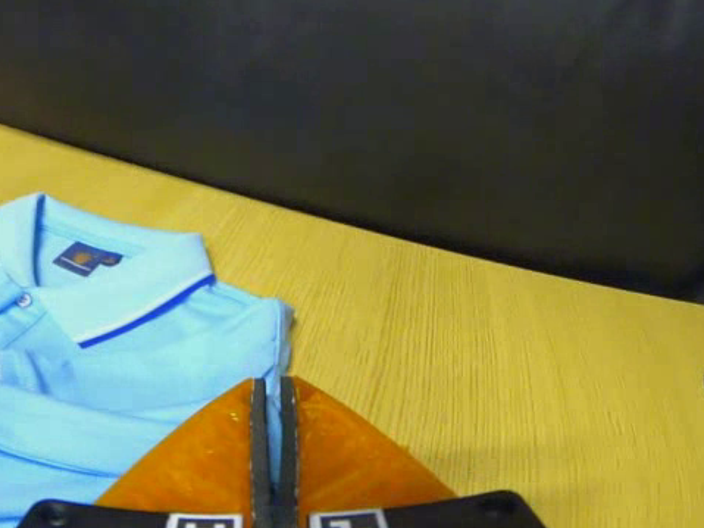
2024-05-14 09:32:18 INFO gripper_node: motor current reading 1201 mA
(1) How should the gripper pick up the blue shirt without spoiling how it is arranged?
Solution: Lift gently, supporting it from underneath
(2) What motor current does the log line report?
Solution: 1201 mA
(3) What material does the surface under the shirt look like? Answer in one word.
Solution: Wood
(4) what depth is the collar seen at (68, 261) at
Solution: ~28.0 centimetres
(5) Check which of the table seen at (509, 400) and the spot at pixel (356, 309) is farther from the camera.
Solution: the spot at pixel (356, 309)
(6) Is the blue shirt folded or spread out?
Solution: Folded
